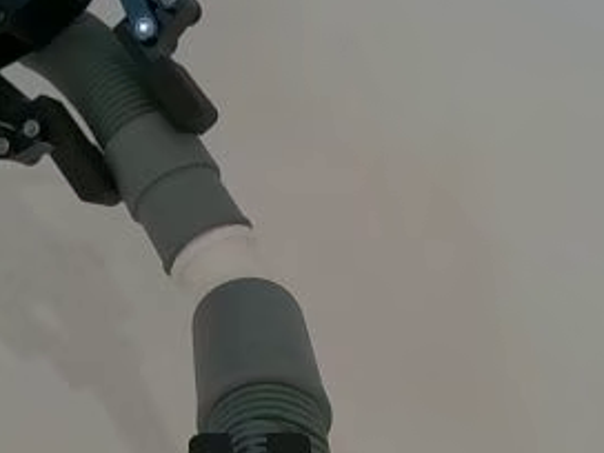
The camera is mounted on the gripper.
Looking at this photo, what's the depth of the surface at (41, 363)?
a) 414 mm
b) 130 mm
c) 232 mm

a

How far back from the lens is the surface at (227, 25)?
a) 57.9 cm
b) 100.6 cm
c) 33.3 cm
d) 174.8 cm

a

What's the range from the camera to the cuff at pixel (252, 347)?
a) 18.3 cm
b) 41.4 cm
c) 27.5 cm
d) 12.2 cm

a

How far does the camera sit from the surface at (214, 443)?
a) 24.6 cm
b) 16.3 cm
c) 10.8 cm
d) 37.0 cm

b

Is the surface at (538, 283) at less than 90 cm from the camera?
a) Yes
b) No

a

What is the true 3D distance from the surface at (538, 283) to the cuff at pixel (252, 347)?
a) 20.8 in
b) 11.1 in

b

